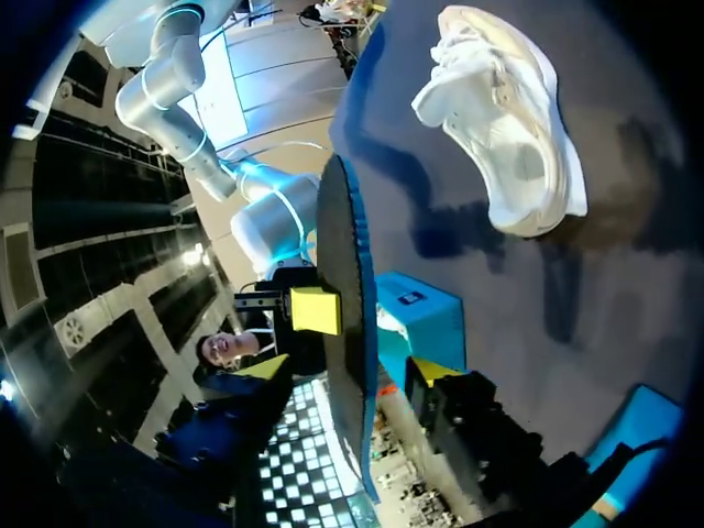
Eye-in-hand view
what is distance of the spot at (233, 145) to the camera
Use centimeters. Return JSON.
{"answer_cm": 172.3}
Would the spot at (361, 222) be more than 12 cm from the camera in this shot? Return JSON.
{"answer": false}
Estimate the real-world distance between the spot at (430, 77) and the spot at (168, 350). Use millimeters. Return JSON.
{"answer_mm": 5594}
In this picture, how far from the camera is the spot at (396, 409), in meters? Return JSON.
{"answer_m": 5.061}
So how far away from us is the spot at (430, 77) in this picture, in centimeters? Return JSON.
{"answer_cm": 27.4}
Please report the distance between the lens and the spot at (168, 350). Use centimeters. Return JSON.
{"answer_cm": 361.6}
